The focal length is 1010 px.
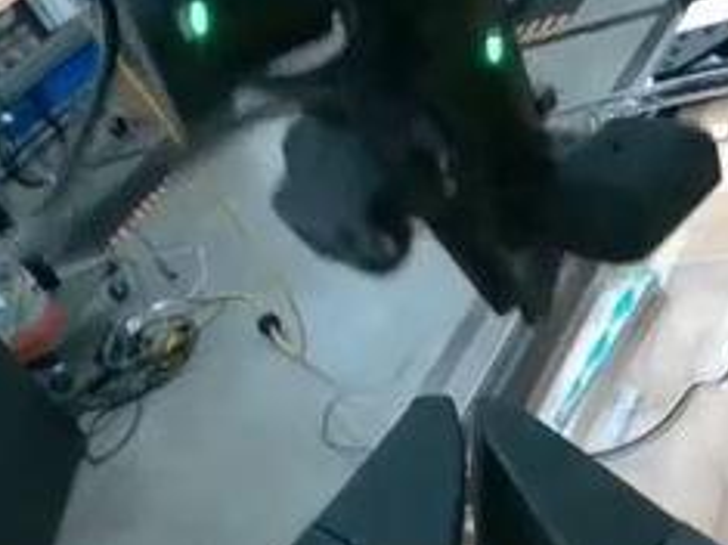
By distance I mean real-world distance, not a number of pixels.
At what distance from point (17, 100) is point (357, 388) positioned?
2203 millimetres

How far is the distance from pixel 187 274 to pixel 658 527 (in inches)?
136.43

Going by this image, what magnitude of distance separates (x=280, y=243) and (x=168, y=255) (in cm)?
64.2

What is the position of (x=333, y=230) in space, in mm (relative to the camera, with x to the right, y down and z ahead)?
(-11, -14, 346)

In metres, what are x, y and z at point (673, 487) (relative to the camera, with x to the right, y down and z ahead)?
(0.137, 0.095, 0.444)

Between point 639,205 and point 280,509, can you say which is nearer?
point 639,205

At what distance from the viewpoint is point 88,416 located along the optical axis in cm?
302.4

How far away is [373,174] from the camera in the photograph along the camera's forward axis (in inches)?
13.49

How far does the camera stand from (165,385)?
291.9 cm

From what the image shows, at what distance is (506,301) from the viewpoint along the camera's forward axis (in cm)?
43.5

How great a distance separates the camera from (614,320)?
0.552 metres

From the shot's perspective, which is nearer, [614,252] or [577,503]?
[577,503]

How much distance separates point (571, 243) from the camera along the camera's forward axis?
1.141 feet

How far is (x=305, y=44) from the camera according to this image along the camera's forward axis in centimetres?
34.7

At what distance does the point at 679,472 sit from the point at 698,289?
0.423 feet

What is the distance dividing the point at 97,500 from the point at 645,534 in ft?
8.763

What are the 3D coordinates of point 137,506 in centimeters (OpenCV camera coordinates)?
(-55.0, 56.9, 245.4)

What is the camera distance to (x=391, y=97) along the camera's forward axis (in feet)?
1.167

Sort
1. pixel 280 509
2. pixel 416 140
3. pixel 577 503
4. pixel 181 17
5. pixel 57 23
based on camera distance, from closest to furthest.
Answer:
pixel 577 503 → pixel 181 17 → pixel 416 140 → pixel 280 509 → pixel 57 23

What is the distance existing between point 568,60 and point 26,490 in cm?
207.2

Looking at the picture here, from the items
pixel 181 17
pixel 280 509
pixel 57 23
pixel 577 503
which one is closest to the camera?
pixel 577 503

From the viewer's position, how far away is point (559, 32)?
3470 millimetres
